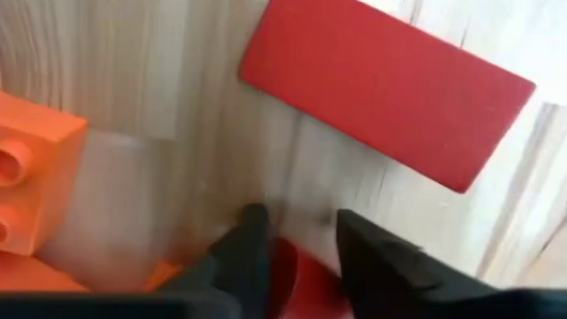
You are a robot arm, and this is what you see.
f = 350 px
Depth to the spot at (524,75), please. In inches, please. Roughly 4.1 in
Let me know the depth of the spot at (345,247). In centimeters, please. Roughly 9.1 cm
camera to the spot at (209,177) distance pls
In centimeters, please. Roughly 10.1 cm
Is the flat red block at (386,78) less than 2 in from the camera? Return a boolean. False
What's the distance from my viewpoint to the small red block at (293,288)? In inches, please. Roughly 3.4 in
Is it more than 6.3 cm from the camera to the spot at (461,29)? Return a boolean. True
